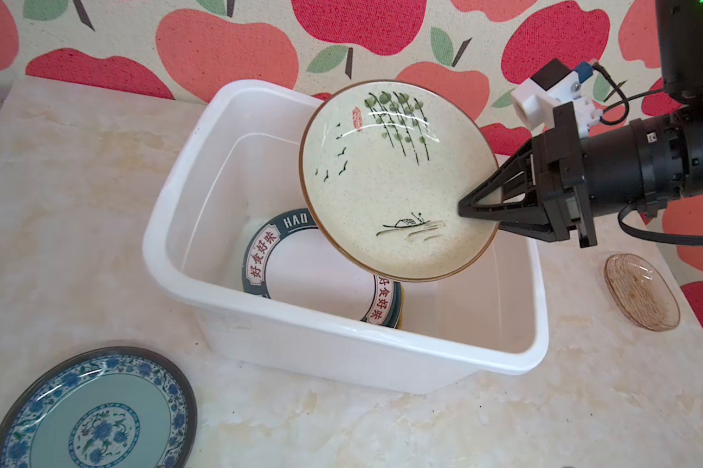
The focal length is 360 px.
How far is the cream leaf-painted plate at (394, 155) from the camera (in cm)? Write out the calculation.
Physical span ≈ 17.0 cm
Edges: (398, 82), (398, 279)
Apparent span = 279 - 82 = 197 px
Depth = focal length * physical span / apparent span = 360 * 17.0 / 197 = 31.1 cm
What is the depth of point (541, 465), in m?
0.454
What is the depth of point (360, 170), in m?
0.325
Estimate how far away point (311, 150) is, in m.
0.296
